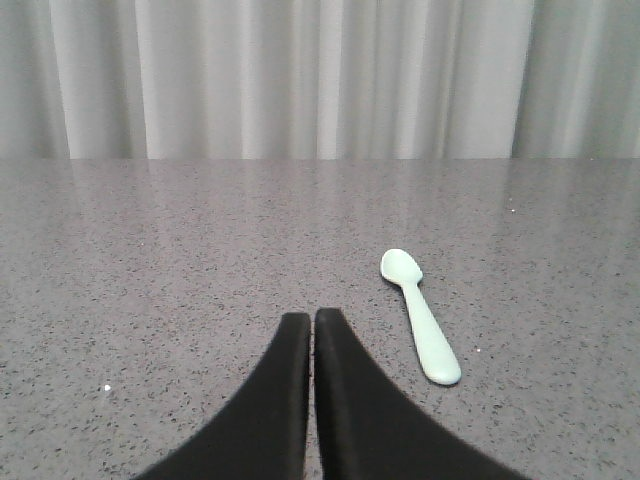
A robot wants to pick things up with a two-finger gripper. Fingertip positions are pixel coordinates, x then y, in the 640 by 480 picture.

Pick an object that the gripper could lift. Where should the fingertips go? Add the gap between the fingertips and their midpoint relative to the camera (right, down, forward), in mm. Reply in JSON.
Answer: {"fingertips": [[390, 310], [439, 310]], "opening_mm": 35, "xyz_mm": [77, 66, 357]}

